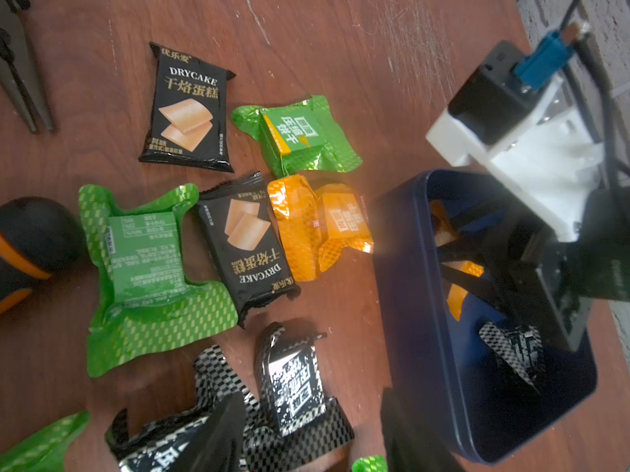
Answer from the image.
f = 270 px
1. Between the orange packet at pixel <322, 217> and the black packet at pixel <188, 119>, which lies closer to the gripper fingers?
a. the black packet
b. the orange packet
b. the orange packet
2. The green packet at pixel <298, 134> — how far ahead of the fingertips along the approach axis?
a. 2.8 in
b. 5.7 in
b. 5.7 in
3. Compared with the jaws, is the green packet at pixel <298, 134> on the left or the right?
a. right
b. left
b. left
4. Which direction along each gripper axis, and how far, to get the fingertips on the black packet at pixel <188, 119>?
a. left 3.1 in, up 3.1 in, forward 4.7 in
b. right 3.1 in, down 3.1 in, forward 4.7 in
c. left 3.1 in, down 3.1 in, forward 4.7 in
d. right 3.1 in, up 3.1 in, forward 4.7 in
a. left 3.1 in, up 3.1 in, forward 4.7 in
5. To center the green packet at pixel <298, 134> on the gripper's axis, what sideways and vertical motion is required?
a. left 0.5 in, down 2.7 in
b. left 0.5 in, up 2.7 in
b. left 0.5 in, up 2.7 in
